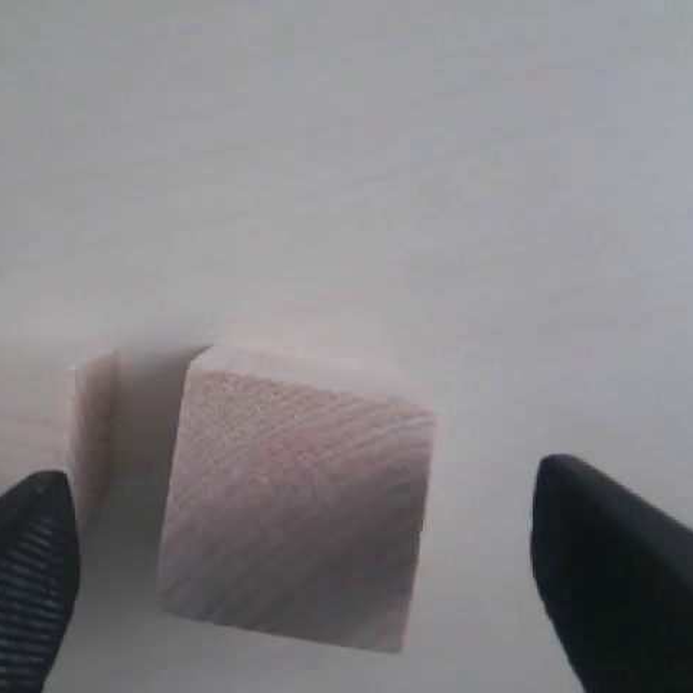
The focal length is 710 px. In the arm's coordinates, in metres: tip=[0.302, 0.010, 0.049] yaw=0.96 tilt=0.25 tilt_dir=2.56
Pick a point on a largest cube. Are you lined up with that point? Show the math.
Largest cube: at (296, 504)
Going straight down, the gripper lands at: (299, 485)
Offset right in the picture ≈ 0.000 m
Offset up in the picture ≈ -0.004 m
Picture right, in the arm's axes = (cos(yaw), sin(yaw)) = (cos(0.96), sin(0.96)) = (0.574, 0.819)
Picture up, in the arm's axes = (-sin(yaw), cos(yaw)) = (-0.819, 0.574)
Move = offset right · picture right + offset up · picture up = 0.000 · (0.574, 0.819) + (-0.004) · (-0.819, 0.574) = (0.003, -0.002) m
Target = tip + move = (0.302, 0.010) + (0.003, -0.002) = (0.305, 0.008) m
Length of the move = √(0.003² + (-0.002)²) = 0.004 m
Lined up (within 0.02 m)? 0.004 < 0.02, so yes
